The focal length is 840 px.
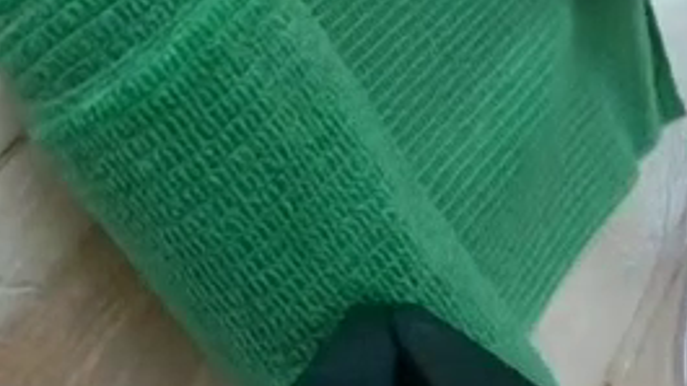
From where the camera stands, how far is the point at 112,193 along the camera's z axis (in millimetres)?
107

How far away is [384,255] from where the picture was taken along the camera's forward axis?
11.6 centimetres

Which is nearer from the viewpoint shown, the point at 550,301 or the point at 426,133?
the point at 426,133

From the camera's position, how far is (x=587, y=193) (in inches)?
7.58

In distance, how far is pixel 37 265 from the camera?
116 mm

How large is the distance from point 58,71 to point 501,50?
10.1cm

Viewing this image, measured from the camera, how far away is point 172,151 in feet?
0.348

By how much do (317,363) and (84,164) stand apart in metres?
0.042

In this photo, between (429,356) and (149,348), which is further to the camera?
(149,348)

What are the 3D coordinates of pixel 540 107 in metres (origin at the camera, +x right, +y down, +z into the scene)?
(0.042, -0.018, 0.183)

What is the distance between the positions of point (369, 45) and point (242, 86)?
0.170 feet

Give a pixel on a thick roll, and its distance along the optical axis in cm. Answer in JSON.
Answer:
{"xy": [177, 115], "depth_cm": 10.5}

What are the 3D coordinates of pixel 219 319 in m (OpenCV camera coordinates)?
(-0.017, 0.017, 0.114)

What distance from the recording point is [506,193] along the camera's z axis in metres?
0.173

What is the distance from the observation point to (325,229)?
11.3 centimetres

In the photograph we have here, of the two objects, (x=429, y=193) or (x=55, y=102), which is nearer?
(x=55, y=102)

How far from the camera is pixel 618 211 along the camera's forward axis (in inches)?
8.08

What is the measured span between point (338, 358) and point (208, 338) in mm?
35
